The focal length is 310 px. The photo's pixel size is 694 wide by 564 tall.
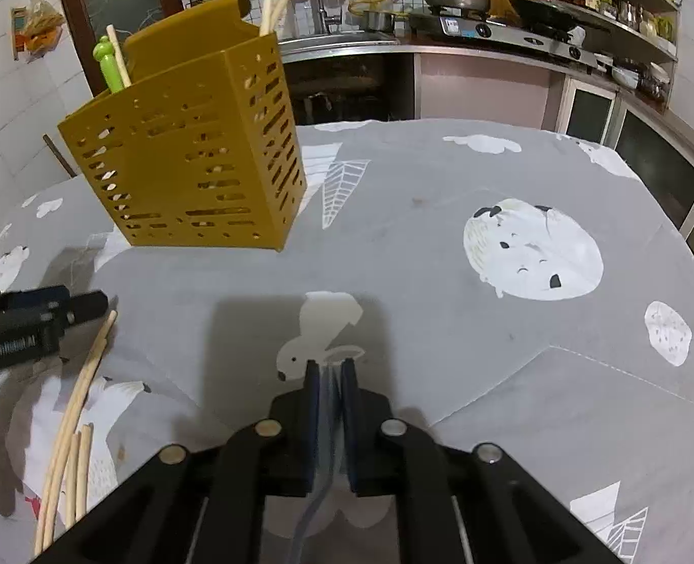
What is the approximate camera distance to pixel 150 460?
5.7 centimetres

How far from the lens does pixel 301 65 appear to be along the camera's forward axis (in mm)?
761

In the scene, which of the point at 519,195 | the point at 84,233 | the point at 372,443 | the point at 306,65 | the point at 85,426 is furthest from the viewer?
the point at 306,65

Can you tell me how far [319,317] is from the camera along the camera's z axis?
16.4 cm

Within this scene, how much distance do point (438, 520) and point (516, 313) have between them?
135 mm

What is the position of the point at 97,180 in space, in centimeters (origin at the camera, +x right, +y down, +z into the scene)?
(-18.1, -7.6, 16.6)

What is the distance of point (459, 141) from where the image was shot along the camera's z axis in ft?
0.865

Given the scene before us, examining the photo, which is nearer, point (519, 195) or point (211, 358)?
point (211, 358)

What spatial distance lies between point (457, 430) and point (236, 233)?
0.173 m

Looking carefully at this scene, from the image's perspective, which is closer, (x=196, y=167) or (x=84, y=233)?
(x=196, y=167)

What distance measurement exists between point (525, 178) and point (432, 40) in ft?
2.776

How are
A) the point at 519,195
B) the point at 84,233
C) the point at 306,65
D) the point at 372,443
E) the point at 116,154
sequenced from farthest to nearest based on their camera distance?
1. the point at 306,65
2. the point at 84,233
3. the point at 519,195
4. the point at 116,154
5. the point at 372,443

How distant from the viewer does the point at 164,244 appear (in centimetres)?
21.5

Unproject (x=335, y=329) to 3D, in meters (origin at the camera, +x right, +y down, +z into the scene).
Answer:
(-0.006, 0.024, 0.159)

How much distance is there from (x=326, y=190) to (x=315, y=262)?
7.2 cm

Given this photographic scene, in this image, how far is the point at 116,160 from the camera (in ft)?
0.497

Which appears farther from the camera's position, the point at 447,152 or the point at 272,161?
the point at 447,152

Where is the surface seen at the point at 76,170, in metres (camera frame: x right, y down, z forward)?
(-1.450, -0.622, 1.132)

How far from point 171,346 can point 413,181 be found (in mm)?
205

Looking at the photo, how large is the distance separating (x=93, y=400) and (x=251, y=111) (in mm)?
194

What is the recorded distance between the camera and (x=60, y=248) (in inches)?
9.27

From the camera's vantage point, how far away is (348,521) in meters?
0.101

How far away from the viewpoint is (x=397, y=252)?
188 millimetres
